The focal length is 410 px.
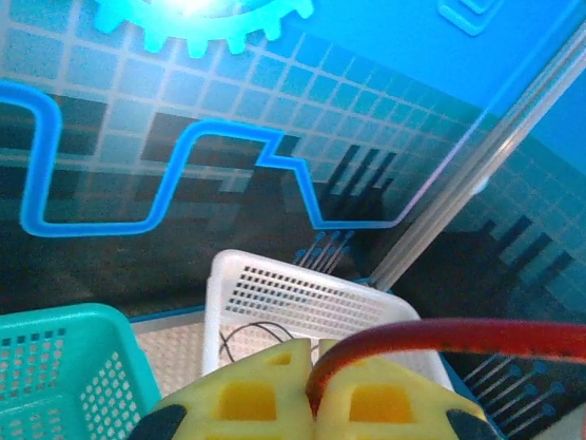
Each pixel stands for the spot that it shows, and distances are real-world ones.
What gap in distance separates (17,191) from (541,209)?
71.9 cm

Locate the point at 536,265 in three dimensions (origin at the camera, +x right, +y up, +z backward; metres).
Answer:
(0.412, -0.077, -0.674)

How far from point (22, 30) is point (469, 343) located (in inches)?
13.01

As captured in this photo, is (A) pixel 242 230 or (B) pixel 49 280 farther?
(A) pixel 242 230

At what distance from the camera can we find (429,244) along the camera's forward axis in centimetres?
82.0

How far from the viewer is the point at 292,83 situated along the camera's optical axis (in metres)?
0.42

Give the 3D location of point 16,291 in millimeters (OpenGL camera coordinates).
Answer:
(-279, -72, -422)

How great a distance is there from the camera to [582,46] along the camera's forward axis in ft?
1.95

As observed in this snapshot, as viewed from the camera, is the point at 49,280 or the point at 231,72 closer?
the point at 231,72

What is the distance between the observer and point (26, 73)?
29.0 cm

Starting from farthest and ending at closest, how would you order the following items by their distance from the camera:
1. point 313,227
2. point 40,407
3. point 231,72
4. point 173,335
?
point 313,227 → point 173,335 → point 40,407 → point 231,72

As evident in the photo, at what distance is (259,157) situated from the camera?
1.535 ft

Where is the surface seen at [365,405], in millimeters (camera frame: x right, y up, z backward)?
(13, -32, -71)

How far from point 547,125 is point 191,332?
64.5 cm

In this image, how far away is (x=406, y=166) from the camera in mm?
645

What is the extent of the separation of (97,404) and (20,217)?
0.622 ft

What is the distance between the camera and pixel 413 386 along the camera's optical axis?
0.07 meters

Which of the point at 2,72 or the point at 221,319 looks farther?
the point at 221,319

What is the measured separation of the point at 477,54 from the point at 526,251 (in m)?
0.35

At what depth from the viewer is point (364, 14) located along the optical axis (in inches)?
15.67

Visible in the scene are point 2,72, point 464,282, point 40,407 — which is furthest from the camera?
point 464,282

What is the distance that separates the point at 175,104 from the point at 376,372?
0.34m

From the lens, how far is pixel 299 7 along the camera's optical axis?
0.36m
